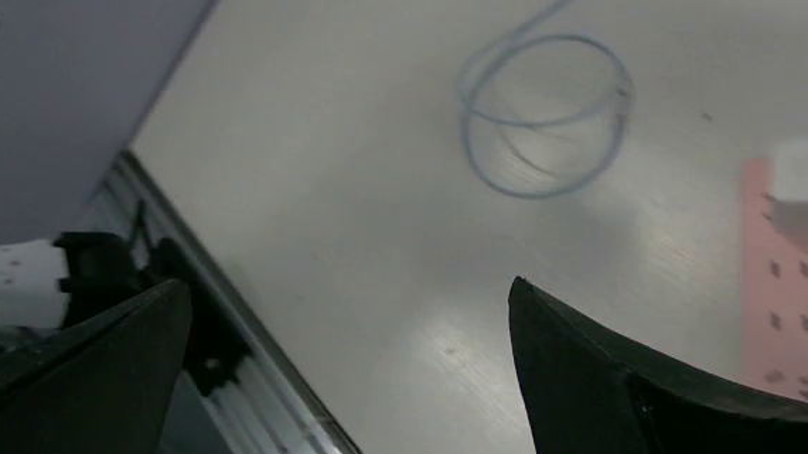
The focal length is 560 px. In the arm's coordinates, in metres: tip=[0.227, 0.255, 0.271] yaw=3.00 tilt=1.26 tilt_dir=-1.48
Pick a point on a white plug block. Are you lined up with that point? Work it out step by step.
White plug block: at (784, 183)
Going straight down, the gripper lands at: (601, 357)
Error right in the picture ~ 0.113 m
Error up in the picture ~ 0.092 m
Picture right, in the arm's axes = (cos(yaw), sin(yaw)) = (cos(3.00), sin(3.00)) = (-0.990, 0.141)
Picture up, in the arm's axes = (-sin(yaw), cos(yaw)) = (-0.141, -0.990)
Move = error right * picture right + error up * picture up = 0.113 * (-0.990, 0.141) + 0.092 * (-0.141, -0.990) = (-0.125, -0.075) m
Target = tip + move = (0.227, 0.255) + (-0.125, -0.075) = (0.102, 0.180) m
Length of the move = sqrt((-0.125)**2 + (-0.075)**2) = 0.146 m
Lined up (within 0.02 m)? 0.146 >= 0.02, so no
